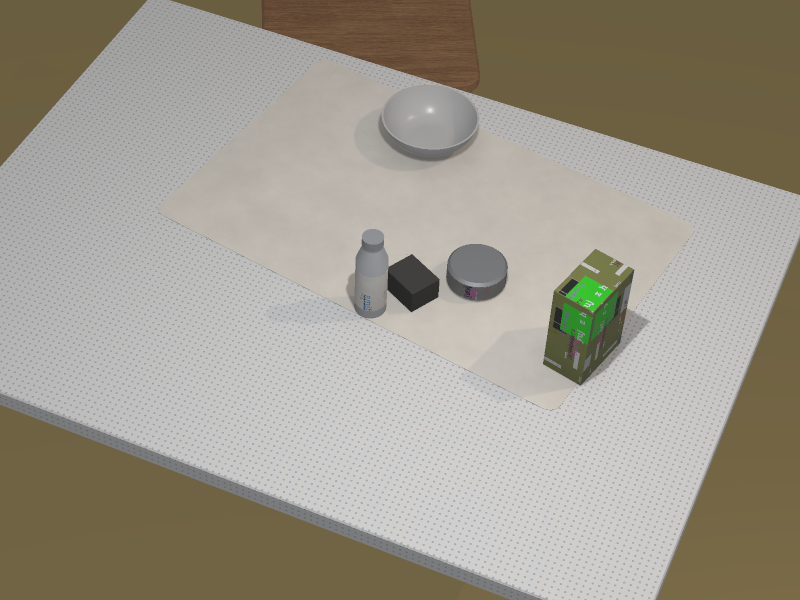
how about the surface at (609, 331), is it farther than 5 m from the camera
Write 1 for yes and 0 for no.
Answer:
0
What depth would a depth sensor at the camera report for the bottle seen at (371, 275), in m?
Answer:
approx. 2.39 m
Distance from the box seen at (412, 283) to the bowl seen at (430, 120), in m?
Answer:
approx. 0.38 m
What is the direct line distance between the can seen at (476, 272) and the surface at (578, 378), in m?
Answer:
approx. 0.22 m
At what distance from the camera does the surface at (372, 269) appear, in m?
Answer:
approx. 2.39 m
Find the depth of the bowl seen at (430, 120). I need it in m.
Answer:
approx. 2.74 m
Can you estimate how far the surface at (690, 314) is from the bottle seen at (371, 275), in m?
Answer:
approx. 0.46 m
